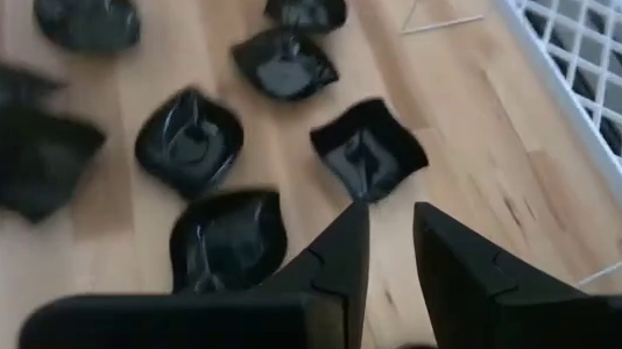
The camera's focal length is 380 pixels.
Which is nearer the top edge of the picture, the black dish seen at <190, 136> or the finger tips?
the black dish seen at <190, 136>
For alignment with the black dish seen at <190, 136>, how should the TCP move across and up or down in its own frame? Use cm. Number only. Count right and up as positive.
[-15.1, -4.4]
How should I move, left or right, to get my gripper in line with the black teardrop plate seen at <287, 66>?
left
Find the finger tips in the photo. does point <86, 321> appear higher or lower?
lower
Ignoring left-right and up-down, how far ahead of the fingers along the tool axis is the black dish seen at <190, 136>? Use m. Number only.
0.208
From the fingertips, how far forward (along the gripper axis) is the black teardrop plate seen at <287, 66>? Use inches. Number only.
11.0
